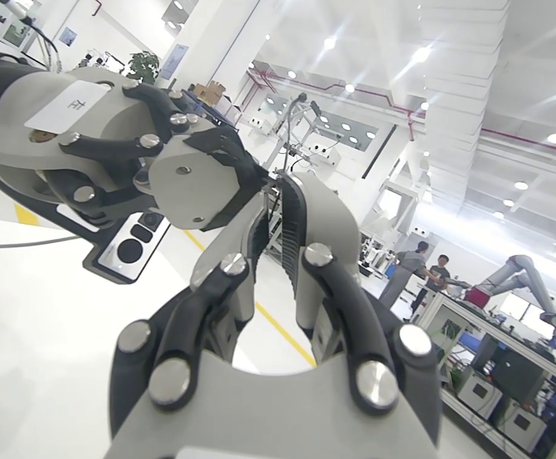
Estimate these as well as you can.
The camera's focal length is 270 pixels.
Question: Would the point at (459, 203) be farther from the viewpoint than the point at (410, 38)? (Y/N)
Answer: Y

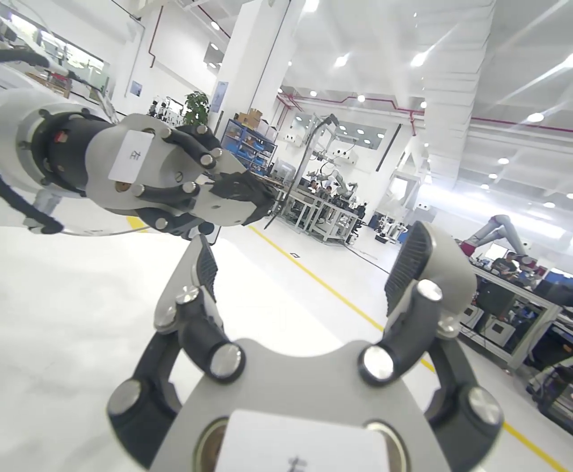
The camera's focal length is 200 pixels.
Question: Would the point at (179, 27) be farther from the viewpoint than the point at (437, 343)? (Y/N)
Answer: Y

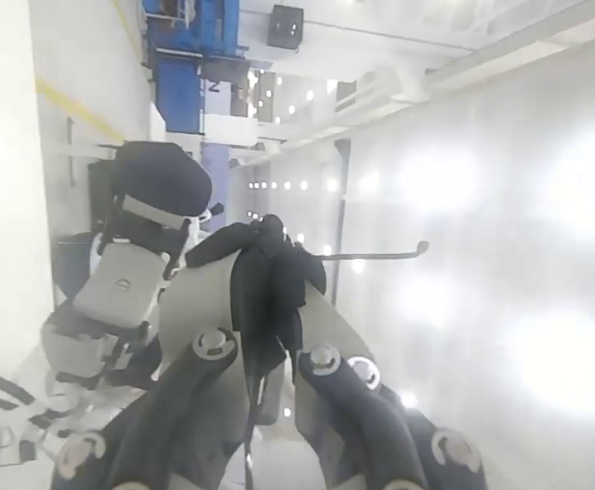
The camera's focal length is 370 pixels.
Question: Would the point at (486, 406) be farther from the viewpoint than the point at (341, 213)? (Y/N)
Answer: N

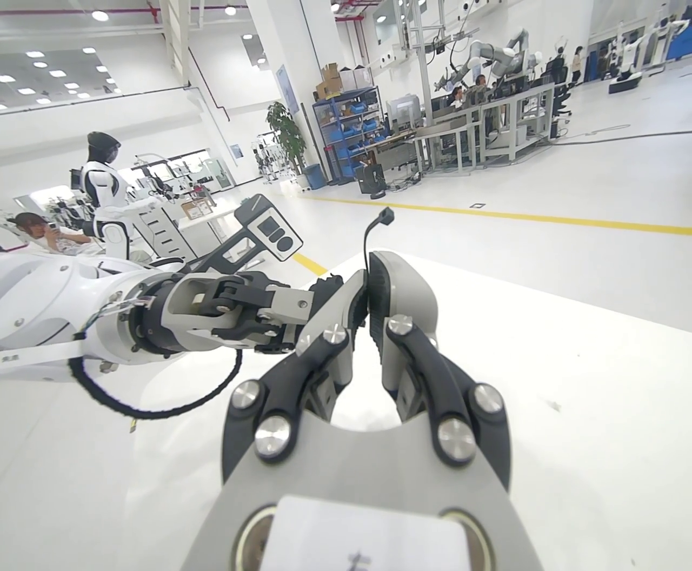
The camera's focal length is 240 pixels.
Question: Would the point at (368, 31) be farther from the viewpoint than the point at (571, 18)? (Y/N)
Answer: Y

